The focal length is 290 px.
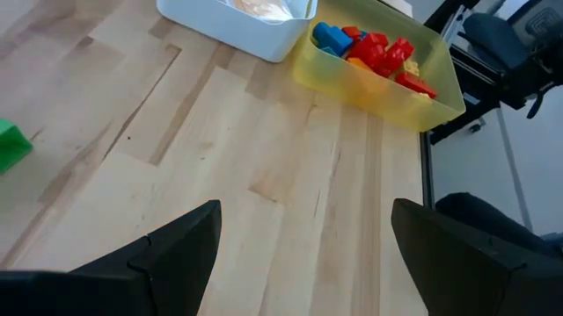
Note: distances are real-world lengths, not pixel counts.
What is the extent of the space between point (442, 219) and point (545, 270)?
0.029 metres

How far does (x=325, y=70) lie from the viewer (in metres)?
0.366

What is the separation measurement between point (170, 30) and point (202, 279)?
349mm

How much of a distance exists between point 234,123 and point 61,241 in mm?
189

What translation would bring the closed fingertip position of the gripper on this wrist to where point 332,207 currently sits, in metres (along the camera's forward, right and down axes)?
(0.213, 0.044, 0.034)

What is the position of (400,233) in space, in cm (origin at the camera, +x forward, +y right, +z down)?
(10.0, 4.1, 2.6)

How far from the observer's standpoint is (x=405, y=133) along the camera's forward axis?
43.4cm

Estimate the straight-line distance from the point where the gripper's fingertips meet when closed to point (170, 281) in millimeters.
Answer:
57

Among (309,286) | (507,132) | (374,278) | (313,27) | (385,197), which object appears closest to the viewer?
(309,286)

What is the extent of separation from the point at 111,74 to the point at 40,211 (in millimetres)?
150

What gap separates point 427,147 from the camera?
43.9cm

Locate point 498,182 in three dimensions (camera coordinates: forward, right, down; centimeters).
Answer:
(200.6, 152.6, 15.3)

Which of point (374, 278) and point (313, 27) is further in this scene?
point (313, 27)

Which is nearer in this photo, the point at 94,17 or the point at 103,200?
the point at 103,200

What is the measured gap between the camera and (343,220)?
32.0cm

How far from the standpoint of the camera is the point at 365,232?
1.061 ft

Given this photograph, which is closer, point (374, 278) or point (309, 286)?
point (309, 286)

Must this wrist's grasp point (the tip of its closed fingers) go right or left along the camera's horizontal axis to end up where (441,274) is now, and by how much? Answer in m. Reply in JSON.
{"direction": "right", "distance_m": 0.034}

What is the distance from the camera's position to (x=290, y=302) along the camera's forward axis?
0.258m

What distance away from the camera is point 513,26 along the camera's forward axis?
76.48 inches

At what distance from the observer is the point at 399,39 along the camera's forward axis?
0.432m

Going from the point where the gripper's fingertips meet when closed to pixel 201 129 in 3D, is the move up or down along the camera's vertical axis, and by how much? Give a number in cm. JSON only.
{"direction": "up", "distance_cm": 5.2}

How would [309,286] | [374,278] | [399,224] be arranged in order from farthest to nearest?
[374,278] → [309,286] → [399,224]

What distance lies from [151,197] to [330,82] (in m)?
0.263

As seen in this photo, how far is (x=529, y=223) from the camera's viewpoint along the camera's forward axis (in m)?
1.909

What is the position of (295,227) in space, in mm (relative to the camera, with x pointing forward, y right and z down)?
(293, 12, 69)

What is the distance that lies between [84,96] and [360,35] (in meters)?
0.397
